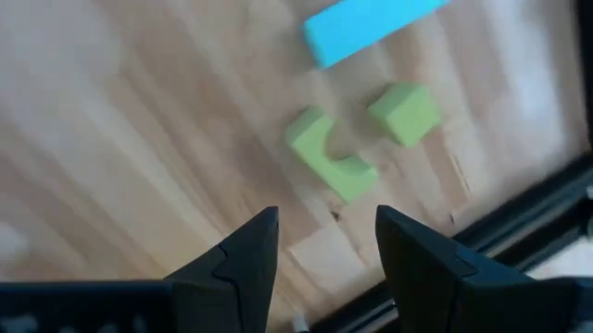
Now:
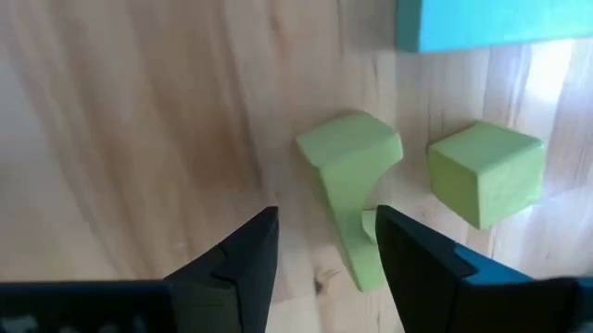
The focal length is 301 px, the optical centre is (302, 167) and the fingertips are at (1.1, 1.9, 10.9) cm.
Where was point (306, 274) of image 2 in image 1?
[323, 209]
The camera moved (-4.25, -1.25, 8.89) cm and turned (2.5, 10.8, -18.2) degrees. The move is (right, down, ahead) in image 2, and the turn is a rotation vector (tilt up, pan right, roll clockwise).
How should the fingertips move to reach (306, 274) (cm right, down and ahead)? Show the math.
In image 1: (323, 209)
Lens distortion: small
With the camera's turn undone = (323, 209) rotated by (-2.5, -10.8, 18.2) degrees = (250, 218)
Parallax in x = 250 - 306 = -56 px
Pixels from centre = 250 - 302 = -52 px
Depth = (focal length * move right - pixels from centre * move ahead) / parallax = (301 * (-4.25) - (-52) * 8.89) / (-56) = (-1279.25 - (-462.28)) / (-56) = -816.97 / (-56) = 14.6 cm
Right of the camera = (x - centre x) * depth / focal length = (306 - 302) * 14.6 / 301 = 0.2 cm
Down from the camera = (y - centre y) * depth / focal length = (274 - 167) * 14.6 / 301 = 5.2 cm
From the fingertips = (right, down, depth) - fingertips = (0.2, 5.2, 14.6) - (1.1, 1.9, 10.9) = (-0.9, 3.3, 3.7) cm
Is that point where the fingertips would close? no
